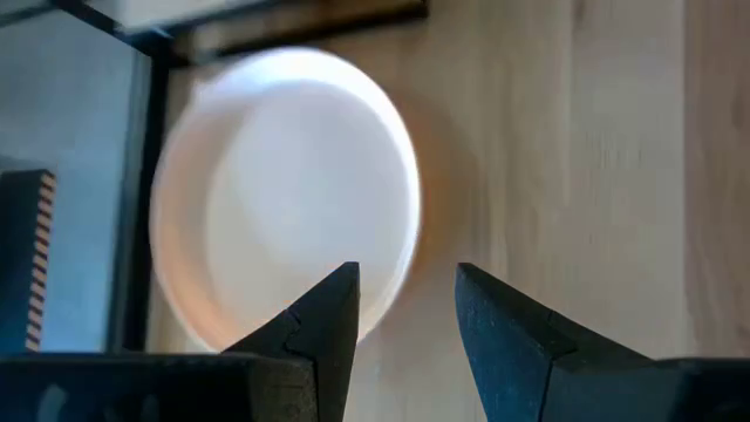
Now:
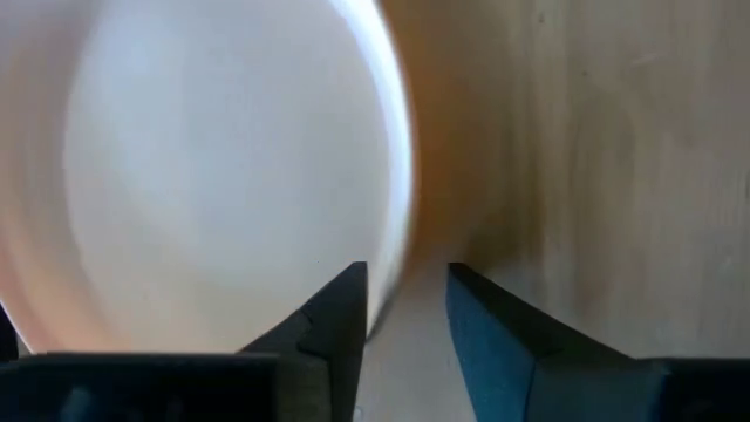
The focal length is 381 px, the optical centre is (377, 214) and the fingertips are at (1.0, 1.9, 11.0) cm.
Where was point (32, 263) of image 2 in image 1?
[182, 264]
